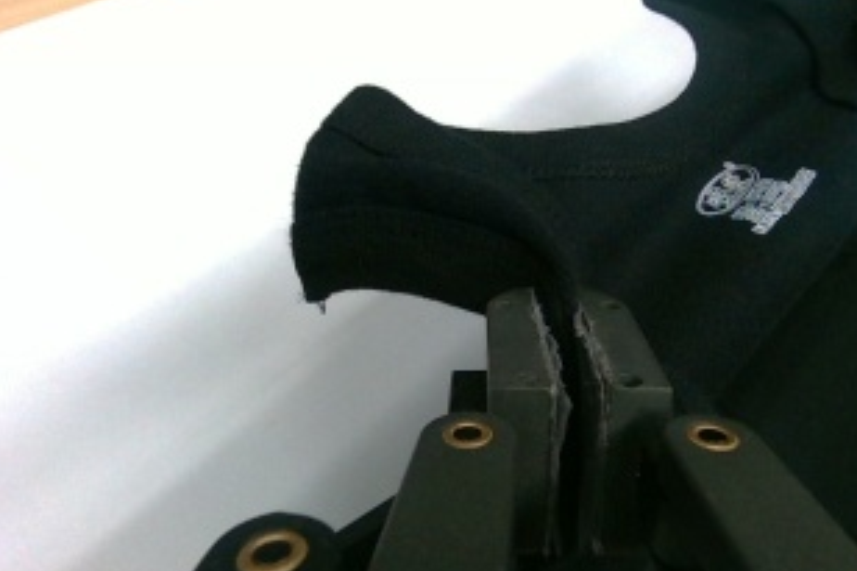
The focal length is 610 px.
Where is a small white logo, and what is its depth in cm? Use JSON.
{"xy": [747, 196], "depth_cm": 15.1}
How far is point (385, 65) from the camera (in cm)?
29.5
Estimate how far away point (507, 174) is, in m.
0.11
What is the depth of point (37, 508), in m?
0.17
